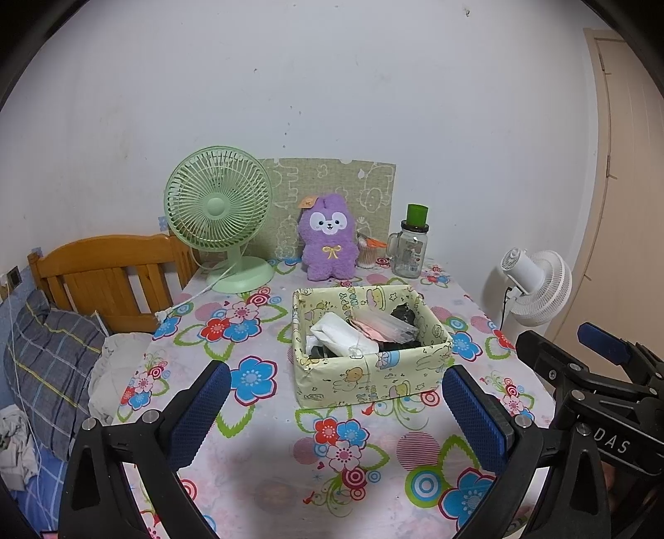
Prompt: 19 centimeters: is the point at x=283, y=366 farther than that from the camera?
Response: Yep.

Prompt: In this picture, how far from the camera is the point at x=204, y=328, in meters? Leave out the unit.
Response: 0.435

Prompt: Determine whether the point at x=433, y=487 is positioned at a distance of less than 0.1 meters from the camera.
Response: Nope.

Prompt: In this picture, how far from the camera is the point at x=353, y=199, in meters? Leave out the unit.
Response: 0.662

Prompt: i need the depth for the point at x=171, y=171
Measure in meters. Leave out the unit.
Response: 0.536

